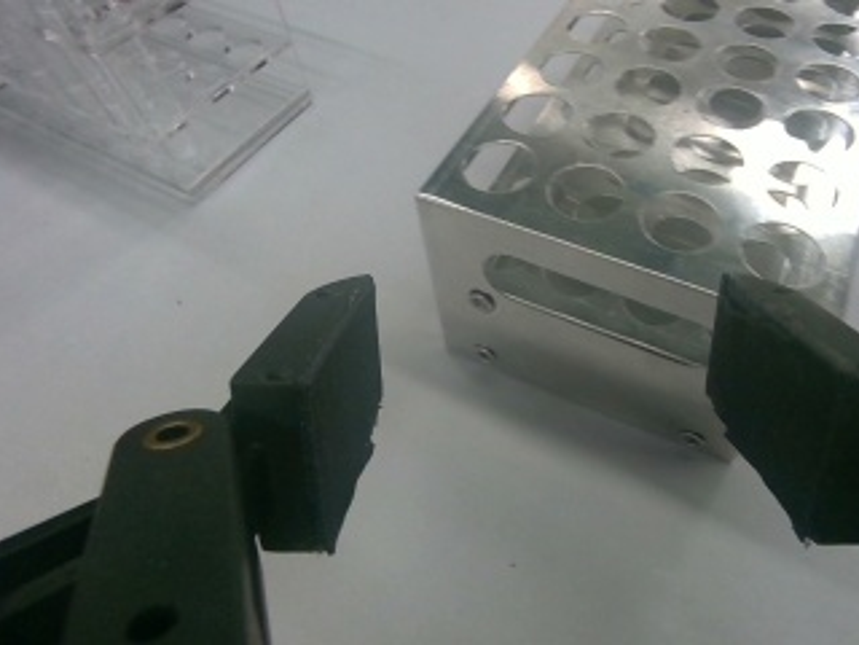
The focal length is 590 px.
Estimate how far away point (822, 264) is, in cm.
13.0
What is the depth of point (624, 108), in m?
0.161
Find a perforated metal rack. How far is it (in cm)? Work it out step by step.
Position in the image: (659, 173)
Edges: (446, 156), (857, 238)
Apparent size = √((857 − 446)² + (238 − 156)²) = 419 px
Real size ≈ 10.2 cm
Distance = focal length × real size ÷ apparent size = 590 × 10.2 ÷ 419 = 14.4 cm
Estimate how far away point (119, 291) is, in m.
0.224
